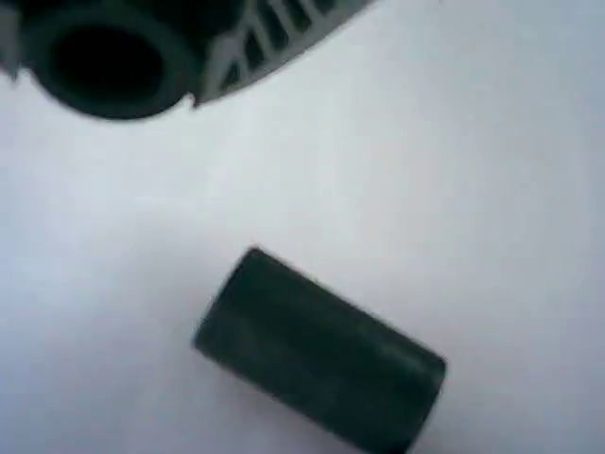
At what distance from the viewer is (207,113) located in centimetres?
16.3

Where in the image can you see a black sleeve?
(104,61)
